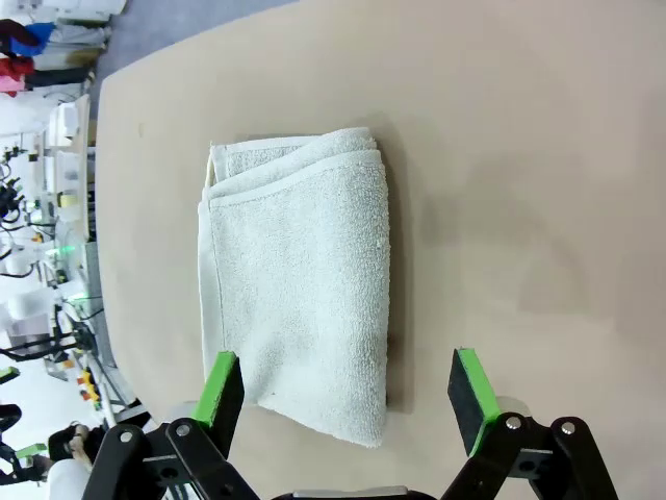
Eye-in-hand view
Which one is closer up, the point at <47, 251> or the point at <297, 267>?

point at <297, 267>

Which one is closer up, the point at <437, 363> or the point at <536, 163>?

point at <536, 163>

Which one is closer up, the point at <57, 96> or the point at <370, 332>?

point at <370, 332>

From the camera, how far is the point at <24, 250> (mm)? Digits only.

1770

I need the actual distance from the point at <437, 363> to the point at <370, 332>, not the on-screen one. Measure in mm. Digits only.

44

